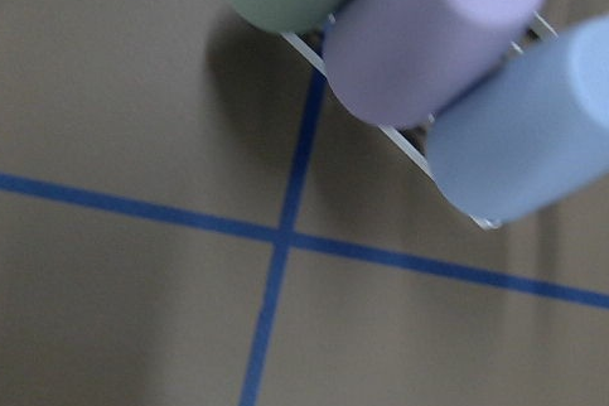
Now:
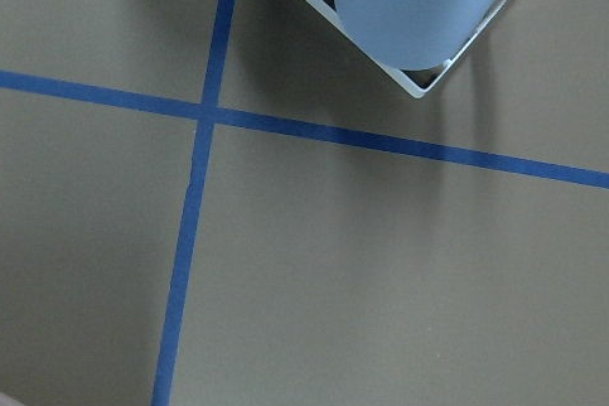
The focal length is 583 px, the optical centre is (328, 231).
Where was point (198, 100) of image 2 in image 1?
[275, 224]
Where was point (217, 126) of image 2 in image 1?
[292, 249]
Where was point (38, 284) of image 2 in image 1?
[110, 405]
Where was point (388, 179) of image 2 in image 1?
[453, 306]
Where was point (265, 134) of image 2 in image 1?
[337, 259]
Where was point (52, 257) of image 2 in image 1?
[125, 378]
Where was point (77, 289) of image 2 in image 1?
out of view
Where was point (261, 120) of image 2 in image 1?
[334, 245]
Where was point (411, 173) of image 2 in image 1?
[475, 300]
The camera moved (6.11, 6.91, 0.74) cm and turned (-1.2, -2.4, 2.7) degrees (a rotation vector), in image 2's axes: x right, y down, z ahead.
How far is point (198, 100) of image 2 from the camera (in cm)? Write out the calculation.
Match in image 1: (275, 224)
Lens distortion: small
With the camera's turn undone = (275, 224) rotated by (1.2, 2.4, -2.7) degrees = (299, 214)
Parallax in y = 214 - 100 = 114 px
Pixels from centre = 214 - 231 = -17 px
Depth = (focal length * move down - pixels from centre * move ahead) / parallax = (583 * 6.91 - (-17) * 0.74) / 114 = (4028.53 - (-12.58)) / 114 = 4041.11 / 114 = 35.4 cm
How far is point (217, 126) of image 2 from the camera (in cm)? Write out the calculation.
Match in image 1: (292, 249)
Lens distortion: small
With the camera's turn undone = (292, 249) rotated by (1.2, 2.4, -2.7) degrees = (317, 238)
Parallax in y = 238 - 126 = 112 px
Pixels from centre = 238 - 231 = 7 px
Depth = (focal length * move down - pixels from centre * move ahead) / parallax = (583 * 6.91 - 7 * 0.74) / 112 = (4028.53 - 5.18) / 112 = 4023.35 / 112 = 35.9 cm
